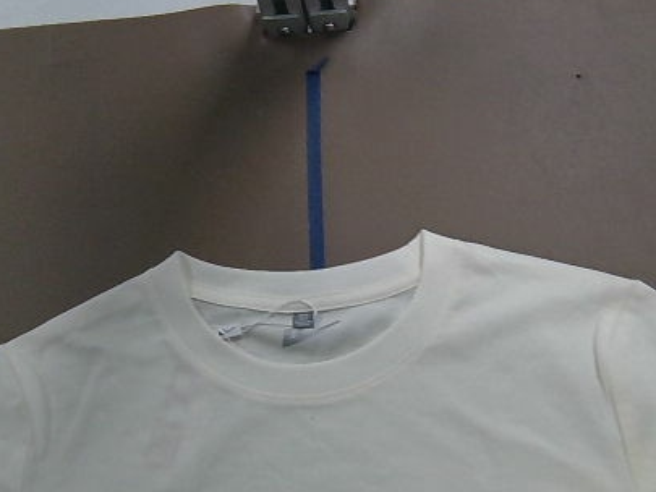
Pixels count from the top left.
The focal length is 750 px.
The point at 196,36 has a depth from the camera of 22.3 inches.
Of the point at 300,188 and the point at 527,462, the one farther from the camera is the point at 300,188.
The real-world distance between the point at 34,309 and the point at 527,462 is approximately 13.2 inches.
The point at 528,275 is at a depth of 18.8 inches.
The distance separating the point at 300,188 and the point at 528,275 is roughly 6.5 inches.
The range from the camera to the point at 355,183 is 20.2 inches.
